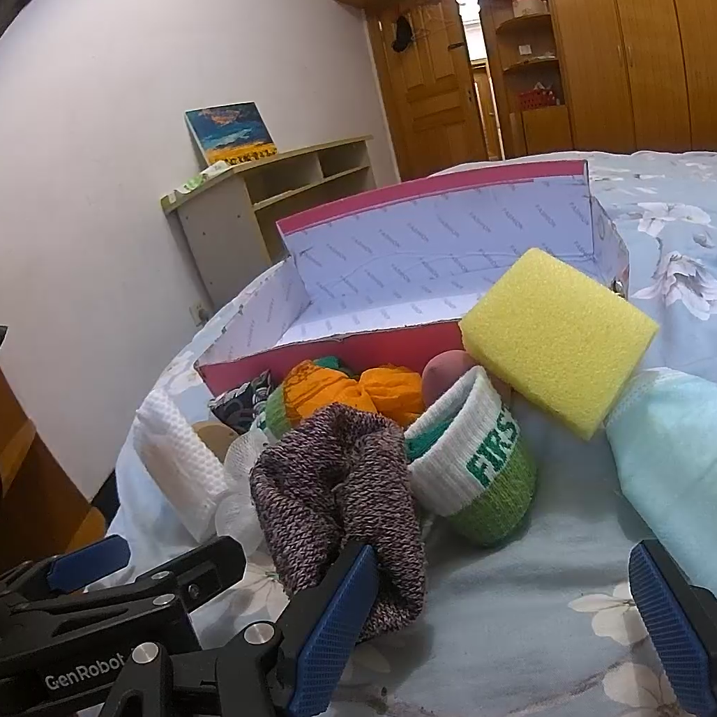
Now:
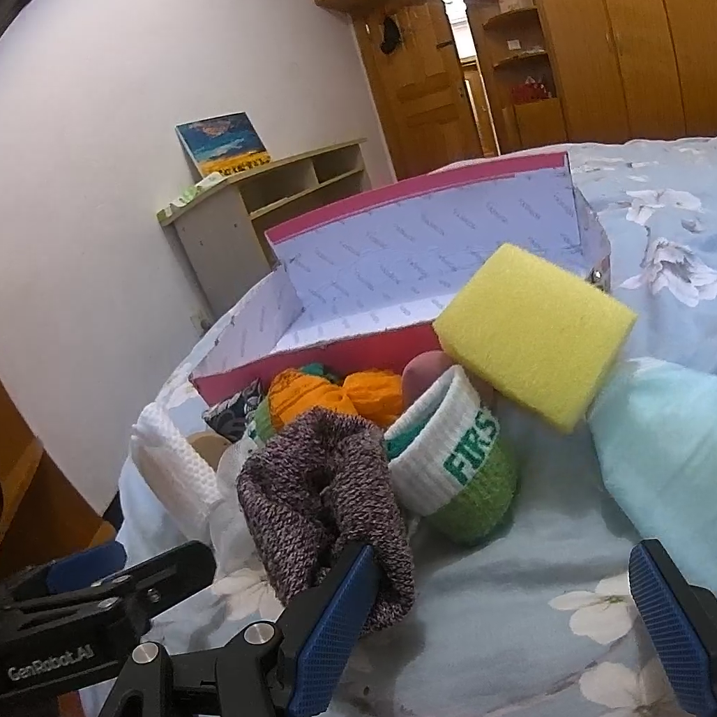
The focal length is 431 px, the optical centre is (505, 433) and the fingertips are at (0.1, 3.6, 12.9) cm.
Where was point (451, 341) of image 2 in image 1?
[477, 342]
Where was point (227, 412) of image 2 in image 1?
[234, 402]
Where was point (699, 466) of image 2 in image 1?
out of view
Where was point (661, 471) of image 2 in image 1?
[680, 479]
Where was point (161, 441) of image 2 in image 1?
[166, 428]
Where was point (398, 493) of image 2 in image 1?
[418, 494]
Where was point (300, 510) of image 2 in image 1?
[312, 506]
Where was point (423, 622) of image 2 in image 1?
[440, 623]
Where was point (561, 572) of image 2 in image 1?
[580, 575]
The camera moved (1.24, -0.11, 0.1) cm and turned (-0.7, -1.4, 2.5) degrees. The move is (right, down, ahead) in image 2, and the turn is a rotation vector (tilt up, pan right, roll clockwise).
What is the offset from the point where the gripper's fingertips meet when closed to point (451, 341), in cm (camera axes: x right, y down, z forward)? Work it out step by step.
Same point in image 1: (477, 342)
Lens distortion: small
Corrected for the turn = (477, 342) rotated by (0.7, 1.4, -2.5) degrees = (483, 338)
Disparity in x = 483 - 451 = 32 px
Pixels from centre = 483 - 505 = -22 px
Depth = (focal length * move right - pixels from centre * move ahead) / disparity = (431 * 1.24 - (-22) * 0.1) / 32 = (534.44 - (-2.2)) / 32 = 536.64 / 32 = 16.8 cm
Right of the camera = (x - centre x) * depth / focal length = (451 - 505) * 16.8 / 431 = -2.1 cm
Down from the camera = (y - centre y) * depth / focal length = (341 - 433) * 16.8 / 431 = -3.6 cm
From the fingertips = (right, down, depth) - fingertips = (-2.1, -3.6, 16.8) - (0.1, 3.6, 12.9) = (-2.2, -7.2, 3.9) cm
Is that point where the fingertips would close? no
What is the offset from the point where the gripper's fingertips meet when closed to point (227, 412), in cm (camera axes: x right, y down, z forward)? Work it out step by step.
Same point in image 1: (234, 402)
Lens distortion: too large to triangulate
Estimated depth: about 21.7 cm
Right of the camera: about -16.6 cm
Down from the camera: about -1.2 cm
From the fingertips = (right, down, depth) - fingertips = (-16.6, -1.2, 21.7) - (0.1, 3.6, 12.9) = (-16.7, -4.8, 8.8) cm
Is that point where the fingertips would close? no
